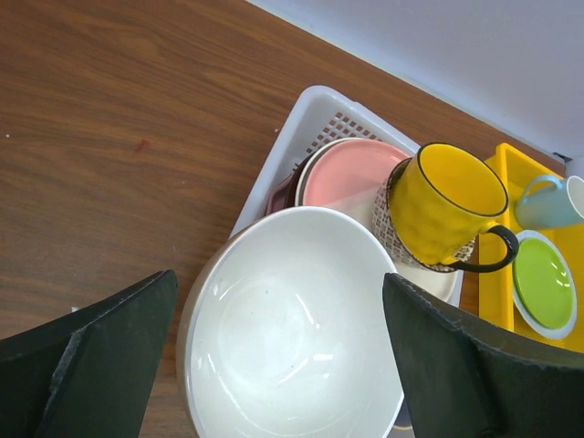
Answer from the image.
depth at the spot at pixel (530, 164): 64.4 centimeters
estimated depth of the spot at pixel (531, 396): 5.6 centimeters
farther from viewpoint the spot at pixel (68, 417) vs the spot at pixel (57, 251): the spot at pixel (57, 251)
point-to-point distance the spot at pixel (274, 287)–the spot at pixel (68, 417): 22.3 centimeters
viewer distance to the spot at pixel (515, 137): 78.6 centimeters
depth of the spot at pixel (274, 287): 29.8 centimeters
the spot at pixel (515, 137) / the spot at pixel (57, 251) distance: 87.2 centimeters
